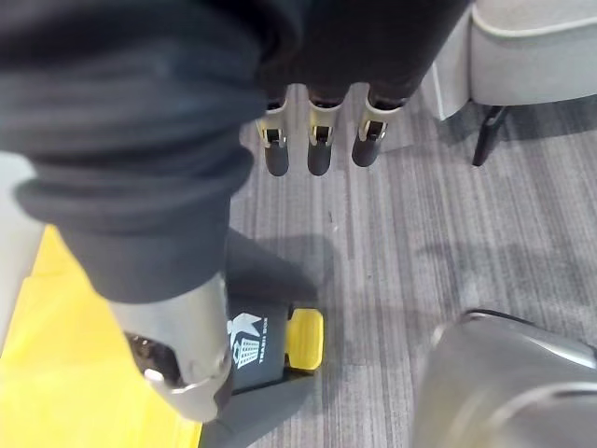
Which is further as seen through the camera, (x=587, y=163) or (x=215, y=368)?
(x=587, y=163)

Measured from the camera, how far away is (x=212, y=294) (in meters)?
0.07

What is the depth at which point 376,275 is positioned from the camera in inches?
23.88

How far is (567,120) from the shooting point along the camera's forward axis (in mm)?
546

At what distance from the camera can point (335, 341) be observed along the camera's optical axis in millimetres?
600

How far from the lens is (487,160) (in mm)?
588

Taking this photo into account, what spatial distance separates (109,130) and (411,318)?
59.8 centimetres

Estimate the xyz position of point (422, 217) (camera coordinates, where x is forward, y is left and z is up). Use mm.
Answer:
(607, -283, 36)

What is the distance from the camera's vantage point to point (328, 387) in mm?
576

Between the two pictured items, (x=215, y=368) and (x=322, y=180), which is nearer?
(x=215, y=368)

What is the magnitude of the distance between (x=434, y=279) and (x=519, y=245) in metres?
0.16

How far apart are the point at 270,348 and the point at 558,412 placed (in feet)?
1.02

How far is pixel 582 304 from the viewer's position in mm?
447

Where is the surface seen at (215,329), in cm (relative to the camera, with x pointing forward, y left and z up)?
(7.4, 2.0, -2.5)

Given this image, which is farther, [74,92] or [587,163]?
[587,163]

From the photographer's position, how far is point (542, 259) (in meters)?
0.49

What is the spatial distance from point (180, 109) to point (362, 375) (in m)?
0.61

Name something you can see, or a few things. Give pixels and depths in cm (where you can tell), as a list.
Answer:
- small white picture label (247,346): 35.2 cm
- trash can (266,313)
